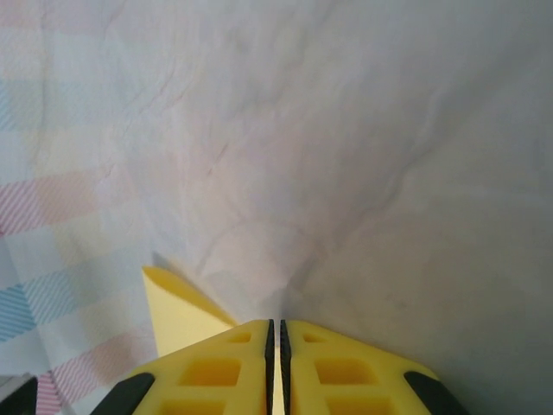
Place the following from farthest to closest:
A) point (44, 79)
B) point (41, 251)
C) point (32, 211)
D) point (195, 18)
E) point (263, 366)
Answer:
point (41, 251) → point (32, 211) → point (44, 79) → point (195, 18) → point (263, 366)

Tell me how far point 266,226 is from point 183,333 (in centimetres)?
7.0

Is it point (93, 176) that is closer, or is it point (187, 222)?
point (187, 222)

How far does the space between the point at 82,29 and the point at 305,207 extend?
12.1 centimetres

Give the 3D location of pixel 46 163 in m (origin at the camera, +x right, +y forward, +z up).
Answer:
(-0.152, 0.227, 0.030)

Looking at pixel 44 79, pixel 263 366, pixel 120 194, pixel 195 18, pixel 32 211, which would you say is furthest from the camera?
pixel 32 211

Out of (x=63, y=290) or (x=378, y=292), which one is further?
(x=63, y=290)

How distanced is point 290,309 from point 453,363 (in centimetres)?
4.0

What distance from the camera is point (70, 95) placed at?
0.527 feet

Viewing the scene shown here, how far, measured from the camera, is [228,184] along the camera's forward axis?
0.095 m

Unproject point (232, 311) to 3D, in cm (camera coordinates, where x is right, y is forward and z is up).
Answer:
(-1.3, 11.2, -3.4)

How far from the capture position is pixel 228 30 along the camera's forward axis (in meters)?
0.078

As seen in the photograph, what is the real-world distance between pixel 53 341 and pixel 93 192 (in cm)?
40.4

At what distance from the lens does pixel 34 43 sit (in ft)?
0.579

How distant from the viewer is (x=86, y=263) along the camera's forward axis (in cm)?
22.3

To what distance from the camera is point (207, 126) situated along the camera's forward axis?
9.4 centimetres

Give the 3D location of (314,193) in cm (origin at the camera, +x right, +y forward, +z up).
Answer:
(0.9, 7.4, 0.3)

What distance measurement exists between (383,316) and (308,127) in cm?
4.2

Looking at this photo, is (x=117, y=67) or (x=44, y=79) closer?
(x=117, y=67)

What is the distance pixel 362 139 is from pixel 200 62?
0.167 feet

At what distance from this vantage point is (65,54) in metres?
0.152

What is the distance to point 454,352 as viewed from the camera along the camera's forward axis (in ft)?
0.202

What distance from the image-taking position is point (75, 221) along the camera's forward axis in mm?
215
